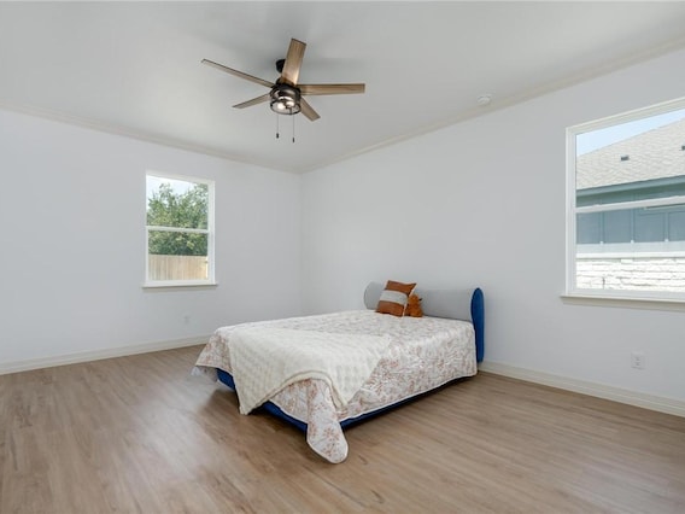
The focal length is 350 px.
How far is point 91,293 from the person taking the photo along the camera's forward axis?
4.04 m

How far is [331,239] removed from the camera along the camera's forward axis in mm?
5617

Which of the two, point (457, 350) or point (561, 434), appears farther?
point (457, 350)

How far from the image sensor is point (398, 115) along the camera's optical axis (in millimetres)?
3877

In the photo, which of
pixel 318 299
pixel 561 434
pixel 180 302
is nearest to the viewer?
pixel 561 434

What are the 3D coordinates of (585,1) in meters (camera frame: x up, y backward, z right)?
(1.62, -2.24, 1.54)

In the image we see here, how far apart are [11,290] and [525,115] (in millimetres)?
5455

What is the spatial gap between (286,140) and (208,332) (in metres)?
2.88

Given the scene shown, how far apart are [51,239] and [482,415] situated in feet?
15.0

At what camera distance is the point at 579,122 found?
3091 mm

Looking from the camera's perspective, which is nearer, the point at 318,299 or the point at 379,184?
the point at 379,184

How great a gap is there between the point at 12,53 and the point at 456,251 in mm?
4304

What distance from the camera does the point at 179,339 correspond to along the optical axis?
15.4ft

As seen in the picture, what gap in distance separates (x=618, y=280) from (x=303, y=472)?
114 inches

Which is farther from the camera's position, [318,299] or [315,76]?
[318,299]

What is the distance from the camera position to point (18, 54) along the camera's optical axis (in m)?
2.72

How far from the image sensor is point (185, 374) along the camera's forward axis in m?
3.53

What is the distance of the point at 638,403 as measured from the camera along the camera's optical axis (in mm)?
2725

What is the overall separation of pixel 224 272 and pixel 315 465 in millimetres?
3749

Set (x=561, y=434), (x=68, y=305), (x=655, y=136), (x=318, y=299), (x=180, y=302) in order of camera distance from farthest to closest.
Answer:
(x=318, y=299), (x=180, y=302), (x=68, y=305), (x=655, y=136), (x=561, y=434)

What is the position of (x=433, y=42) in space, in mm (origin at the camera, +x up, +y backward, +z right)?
(1601, -2627, 681)

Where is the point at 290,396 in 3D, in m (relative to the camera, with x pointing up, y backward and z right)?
(-0.92, -2.31, -0.35)

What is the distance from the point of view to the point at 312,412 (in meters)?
2.07
